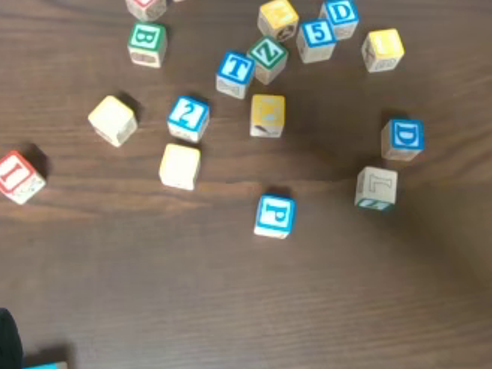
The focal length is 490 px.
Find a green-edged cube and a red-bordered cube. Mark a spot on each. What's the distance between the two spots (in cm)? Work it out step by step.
Green-edged cube: at (147, 39), depth ≈ 46.3 cm
Red-bordered cube: at (14, 175), depth ≈ 41.1 cm
Offset across the image ≈ 16.5 cm
Depth offset = 46.3 - 41.1 = 5.2 cm
Straight-line distance = √(offset across the image² + depth offset²) = √(16.5² + 5.2²) = 17.3 cm
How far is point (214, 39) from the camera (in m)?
0.51
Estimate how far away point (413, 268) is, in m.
0.45
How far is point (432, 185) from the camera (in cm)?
47.6
